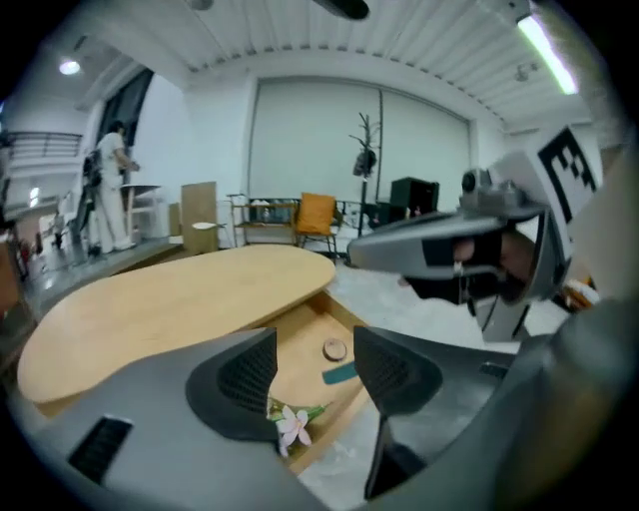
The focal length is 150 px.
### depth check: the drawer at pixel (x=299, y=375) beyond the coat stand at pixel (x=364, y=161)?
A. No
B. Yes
A. No

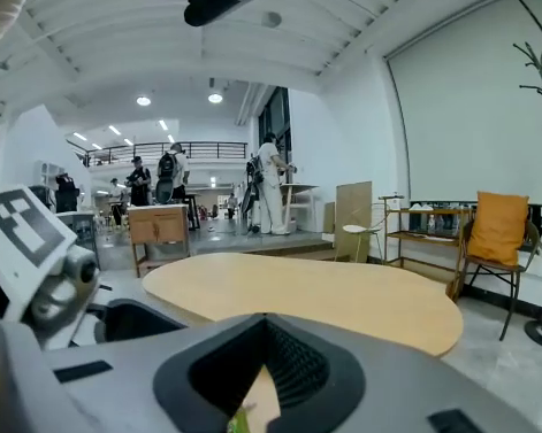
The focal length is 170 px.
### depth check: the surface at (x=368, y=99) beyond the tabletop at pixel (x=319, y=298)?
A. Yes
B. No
A. Yes

